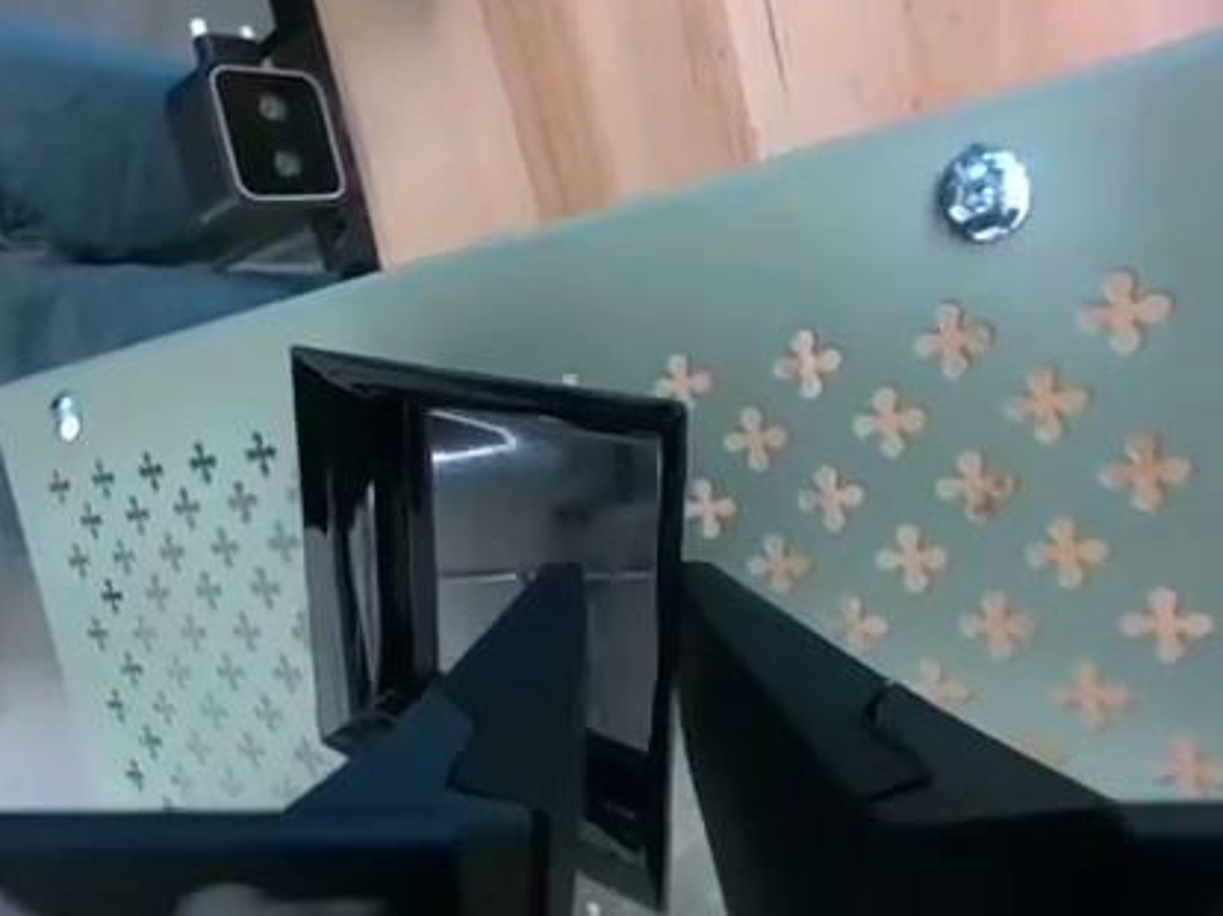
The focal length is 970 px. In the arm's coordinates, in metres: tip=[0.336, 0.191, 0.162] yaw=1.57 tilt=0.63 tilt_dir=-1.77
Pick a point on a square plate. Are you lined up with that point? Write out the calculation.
Square plate: at (508, 561)
Where the gripper would land if lowered straight down: (719, 569)
Error right in the image ≈ -0.023 m
Error up in the image ≈ 0.000 m
Image right, in the arm's axes = (cos(yaw), sin(yaw)) = (cos(1.57), sin(1.57)) = (0.001, 1.000)
Image up, in the arm's axes = (-sin(yaw), cos(yaw)) = (-1.000, 0.001)
Move = error right * image right + error up * image up = -0.023 * (0.001, 1.000) + 0.000 * (-1.000, 0.001) = (0.000, -0.023) m
New position = tip + move = (0.336, 0.191) + (0.000, -0.023) = (0.336, 0.168) m
Length of the move = sqrt(0.000^2 + (-0.023)^2) = 0.023 m
Lined up (within 0.02 m)? 0.023 >= 0.02, so no
